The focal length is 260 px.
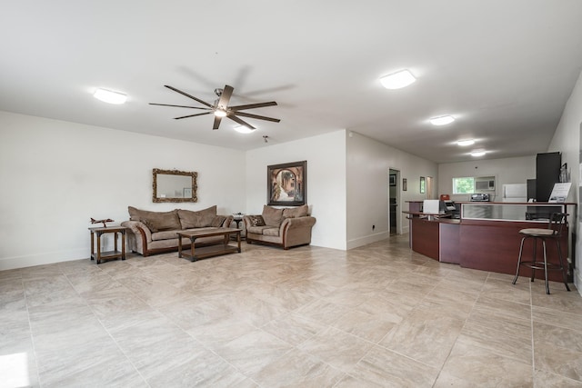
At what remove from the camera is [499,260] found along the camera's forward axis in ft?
12.9

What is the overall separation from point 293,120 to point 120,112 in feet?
9.60

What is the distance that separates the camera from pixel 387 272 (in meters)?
3.97

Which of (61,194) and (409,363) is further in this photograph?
(61,194)

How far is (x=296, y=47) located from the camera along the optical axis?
8.22 ft

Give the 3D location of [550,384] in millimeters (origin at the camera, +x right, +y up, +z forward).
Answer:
(1547, -1138, 1575)

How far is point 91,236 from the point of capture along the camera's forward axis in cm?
496

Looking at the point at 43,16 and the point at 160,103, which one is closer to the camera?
the point at 43,16

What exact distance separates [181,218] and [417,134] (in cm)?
572

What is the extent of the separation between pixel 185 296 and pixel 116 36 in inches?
106

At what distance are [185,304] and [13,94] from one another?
3811 millimetres

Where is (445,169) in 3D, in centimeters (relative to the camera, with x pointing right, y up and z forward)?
(650, 103, 1114)

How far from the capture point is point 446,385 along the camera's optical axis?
61.7 inches

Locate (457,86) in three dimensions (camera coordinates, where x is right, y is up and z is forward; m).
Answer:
(2.14, 1.38, 3.39)

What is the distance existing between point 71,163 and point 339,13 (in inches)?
216

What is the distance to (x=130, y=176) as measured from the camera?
18.9ft

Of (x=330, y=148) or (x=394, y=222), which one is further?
(x=394, y=222)

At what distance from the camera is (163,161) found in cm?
625

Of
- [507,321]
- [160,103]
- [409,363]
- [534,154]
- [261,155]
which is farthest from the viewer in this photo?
[534,154]

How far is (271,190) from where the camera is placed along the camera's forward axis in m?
7.21

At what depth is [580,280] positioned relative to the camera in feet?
9.83

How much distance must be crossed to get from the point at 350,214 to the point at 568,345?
3.94m

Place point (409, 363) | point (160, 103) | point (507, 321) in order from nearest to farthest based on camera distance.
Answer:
point (409, 363)
point (507, 321)
point (160, 103)
